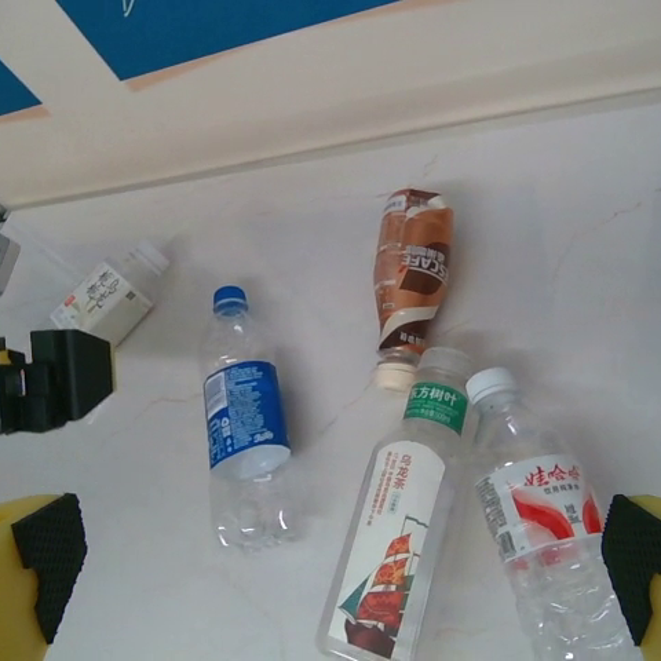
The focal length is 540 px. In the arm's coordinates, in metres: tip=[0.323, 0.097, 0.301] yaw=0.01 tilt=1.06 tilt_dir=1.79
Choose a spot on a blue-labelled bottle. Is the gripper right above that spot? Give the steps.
Blue-labelled bottle: at (249, 489)
Going straight down, the gripper lands at: (511, 624)
Error right in the image ≈ -0.162 m
Error up in the image ≈ 0.086 m
Image right, in the arm's axes = (cos(yaw), sin(yaw)) = (cos(0.01), sin(0.01)) = (1.000, 0.010)
Image up, in the arm's axes = (-sin(yaw), cos(yaw)) = (-0.010, 1.000)
Move = error right * image right + error up * image up = -0.162 * (1.000, 0.010) + 0.086 * (-0.010, 1.000) = (-0.163, 0.084) m
Goal = tip + move = (0.323, 0.097) + (-0.163, 0.084) = (0.160, 0.181) m
Length of the move = sqrt((-0.163)^2 + 0.084^2) = 0.183 m
Lined up (within 0.02 m)? 0.183 >= 0.02, so no
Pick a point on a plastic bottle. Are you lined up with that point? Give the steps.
Plastic bottle: at (534, 492)
Going straight down, the gripper lands at: (511, 624)
Error right in the image ≈ 0.029 m
Error up in the image ≈ 0.061 m
Image right, in the arm's axes = (cos(yaw), sin(yaw)) = (cos(0.01), sin(0.01)) = (1.000, 0.010)
Image up, in the arm's axes = (-sin(yaw), cos(yaw)) = (-0.010, 1.000)
Move = error right * image right + error up * image up = 0.029 * (1.000, 0.010) + 0.061 * (-0.010, 1.000) = (0.028, 0.061) m
Goal = tip + move = (0.323, 0.097) + (0.028, 0.061) = (0.351, 0.158) m
Length of the move = sqrt(0.028^2 + 0.061^2) = 0.067 m
Lined up (within 0.02 m)? 0.067 >= 0.02, so no
